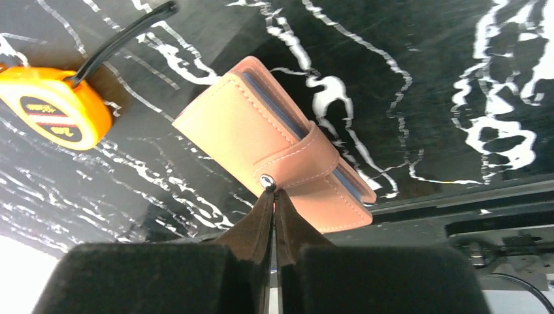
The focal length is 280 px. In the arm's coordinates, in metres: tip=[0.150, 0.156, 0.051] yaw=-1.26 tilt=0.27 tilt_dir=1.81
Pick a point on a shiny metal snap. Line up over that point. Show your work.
Shiny metal snap: at (268, 183)
Spot straight below the gripper: (291, 141)
Offset right in the picture ≈ -0.005 m
Offset up in the picture ≈ 0.002 m
Picture right, in the arm's axes = (cos(yaw), sin(yaw)) = (cos(-1.26), sin(-1.26)) = (0.306, -0.952)
Picture up, in the arm's axes = (-sin(yaw), cos(yaw)) = (0.952, 0.306)
Move = offset right × picture right + offset up × picture up = -0.005 × (0.306, -0.952) + 0.002 × (0.952, 0.306) = (0.000, 0.005) m
Goal = tip + move = (0.150, 0.156) + (0.000, 0.005) = (0.150, 0.161) m
Distance to move = √(0.000² + 0.005²) = 0.005 m
Already lined up (within 0.02 m)? 0.005 < 0.02, so yes
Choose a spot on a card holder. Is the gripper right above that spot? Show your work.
Card holder: at (243, 121)
Spot straight below the gripper: (291, 141)
Offset right in the picture ≈ -0.018 m
Offset up in the picture ≈ 0.036 m
Picture right, in the arm's axes = (cos(yaw), sin(yaw)) = (cos(-1.26), sin(-1.26)) = (0.306, -0.952)
Picture up, in the arm's axes = (-sin(yaw), cos(yaw)) = (0.952, 0.306)
Move = offset right × picture right + offset up × picture up = -0.018 × (0.306, -0.952) + 0.036 × (0.952, 0.306) = (0.029, 0.028) m
Goal = tip + move = (0.150, 0.156) + (0.029, 0.028) = (0.179, 0.184) m
Distance to move = √(0.029² + 0.028²) = 0.040 m
Lined up (within 0.02 m)? 0.040 ≥ 0.02, so no
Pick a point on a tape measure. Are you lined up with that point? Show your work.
Tape measure: at (49, 95)
Spot straight below the gripper: (291, 141)
Offset right in the picture ≈ -0.141 m
Offset up in the picture ≈ 0.026 m
Picture right, in the arm's axes = (cos(yaw), sin(yaw)) = (cos(-1.26), sin(-1.26)) = (0.306, -0.952)
Picture up, in the arm's axes = (-sin(yaw), cos(yaw)) = (0.952, 0.306)
Move = offset right × picture right + offset up × picture up = -0.141 × (0.306, -0.952) + 0.026 × (0.952, 0.306) = (-0.018, 0.142) m
Goal = tip + move = (0.150, 0.156) + (-0.018, 0.142) = (0.132, 0.298) m
Distance to move = √((-0.018)² + 0.142²) = 0.143 m
Lined up (within 0.02 m)? 0.143 ≥ 0.02, so no
